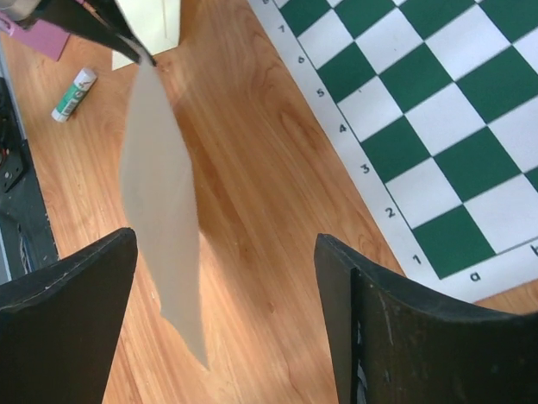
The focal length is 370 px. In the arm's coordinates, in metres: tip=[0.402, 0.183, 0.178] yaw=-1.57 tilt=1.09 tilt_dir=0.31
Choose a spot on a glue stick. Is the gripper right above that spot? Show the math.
Glue stick: at (85, 78)
Where the gripper would land: (338, 241)
Offset right in the image ≈ -0.311 m
Offset up in the image ≈ 0.207 m
Image right, in the arm's axes = (cos(yaw), sin(yaw)) = (cos(-1.57), sin(-1.57)) = (0.001, -1.000)
Image up, in the arm's axes = (-sin(yaw), cos(yaw)) = (1.000, 0.001)
Move = offset right × image right + offset up × image up = -0.311 × (0.001, -1.000) + 0.207 × (1.000, 0.001) = (0.207, 0.311) m
Target = tip + move = (0.402, 0.183) + (0.207, 0.311) = (0.609, 0.494) m
Length of the move = √(0.207² + 0.311²) = 0.374 m
Lined up (within 0.02 m)? 0.374 ≥ 0.02, so no
